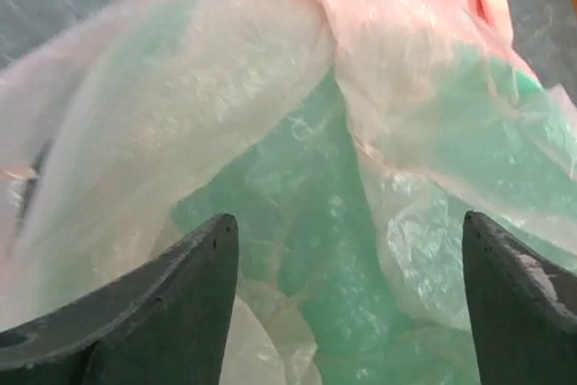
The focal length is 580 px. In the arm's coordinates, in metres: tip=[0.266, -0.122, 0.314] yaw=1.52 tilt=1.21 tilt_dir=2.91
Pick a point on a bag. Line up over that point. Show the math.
Bag: at (289, 93)
Where the gripper would land: (163, 288)
Offset right in the picture ≈ -0.003 m
Offset up in the picture ≈ 0.051 m
Picture right, in the arm's axes = (cos(yaw), sin(yaw)) = (cos(1.52), sin(1.52)) = (0.051, 0.999)
Picture up, in the arm's axes = (-sin(yaw), cos(yaw)) = (-0.999, 0.051)
Move = offset right * picture right + offset up * picture up = -0.003 * (0.051, 0.999) + 0.051 * (-0.999, 0.051) = (-0.051, 0.000) m
New position = tip + move = (0.266, -0.122) + (-0.051, 0.000) = (0.215, -0.122) m
Distance to move = sqrt((-0.051)^2 + 0.000^2) = 0.051 m
Lined up before the move (within 0.02 m)? 0.051 >= 0.02, so no
